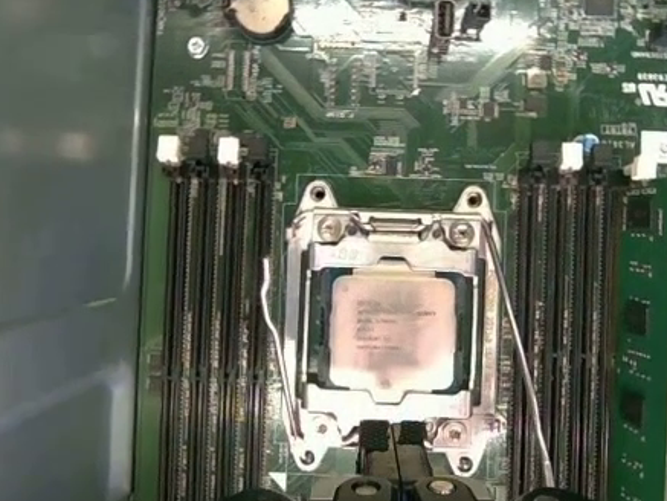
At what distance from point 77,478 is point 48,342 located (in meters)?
0.054

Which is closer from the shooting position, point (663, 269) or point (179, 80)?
point (663, 269)

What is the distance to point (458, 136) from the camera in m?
0.215

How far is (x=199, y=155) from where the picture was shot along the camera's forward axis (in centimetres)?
20.2

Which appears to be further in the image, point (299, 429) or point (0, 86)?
point (299, 429)

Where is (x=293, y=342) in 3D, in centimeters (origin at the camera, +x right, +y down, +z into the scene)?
(-1.4, 3.2, 21.8)

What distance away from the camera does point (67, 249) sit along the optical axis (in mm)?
174

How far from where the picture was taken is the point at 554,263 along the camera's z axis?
211 millimetres

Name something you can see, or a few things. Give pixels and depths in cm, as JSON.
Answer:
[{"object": "cpu cover", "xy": [306, 330], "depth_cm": 21.4}]

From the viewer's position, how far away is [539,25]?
0.212 meters

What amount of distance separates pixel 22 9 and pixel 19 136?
0.031 m

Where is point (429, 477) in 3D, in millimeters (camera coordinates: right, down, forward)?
(19, 45, 123)

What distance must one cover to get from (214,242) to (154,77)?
6.5 cm

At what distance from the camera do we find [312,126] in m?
0.218

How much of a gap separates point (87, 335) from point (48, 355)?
2.2cm

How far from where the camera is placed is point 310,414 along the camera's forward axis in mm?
217

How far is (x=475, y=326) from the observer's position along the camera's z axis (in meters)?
0.210

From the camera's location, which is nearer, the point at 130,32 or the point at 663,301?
the point at 663,301
